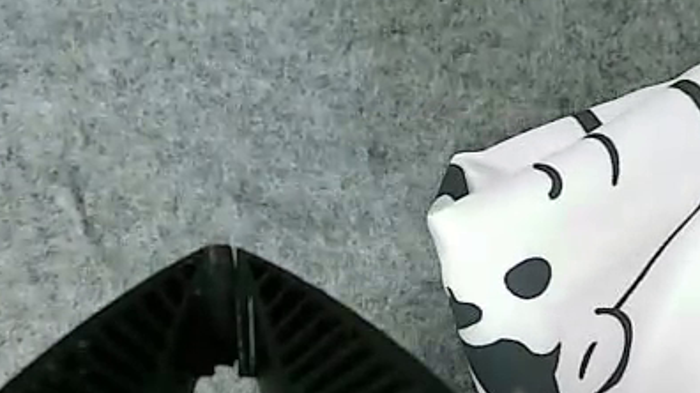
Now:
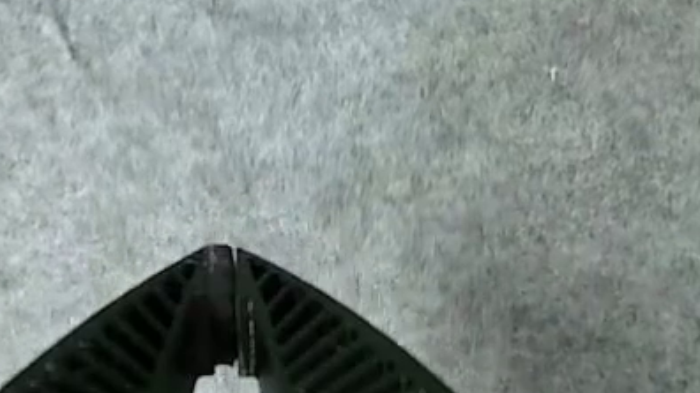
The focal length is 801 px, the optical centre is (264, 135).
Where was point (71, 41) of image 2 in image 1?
[85, 214]
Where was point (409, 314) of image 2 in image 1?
out of view
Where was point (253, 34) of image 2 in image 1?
[280, 225]
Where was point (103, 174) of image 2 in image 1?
hidden
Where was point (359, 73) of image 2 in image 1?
[388, 277]
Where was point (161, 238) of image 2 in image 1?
out of view
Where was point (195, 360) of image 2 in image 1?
on the gripper
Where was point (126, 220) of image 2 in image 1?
out of view
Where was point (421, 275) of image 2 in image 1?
out of view
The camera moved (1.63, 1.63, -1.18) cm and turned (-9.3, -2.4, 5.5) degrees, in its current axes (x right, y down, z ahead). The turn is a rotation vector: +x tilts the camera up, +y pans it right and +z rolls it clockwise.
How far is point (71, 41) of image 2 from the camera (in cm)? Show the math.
Same point in image 1: (85, 214)
Lens distortion: small
Without the rotation = (85, 214) rotated by (9.3, 2.4, -5.5) degrees = (123, 99)
Shift in y = 99 − 41 = 58 px
Pixels from centre = 99 − 135 = -36 px
Depth = (focal length × move down − pixels from centre × move ahead) / shift = (801 × 1.63 − (-36) × (-1.18)) / 58 = (1305.63 − 42.48) / 58 = 1263.15 / 58 = 21.8 cm
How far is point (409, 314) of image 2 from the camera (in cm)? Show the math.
Same point in image 1: out of view, so can't triangulate
Estimated depth ≈ 23.8 cm
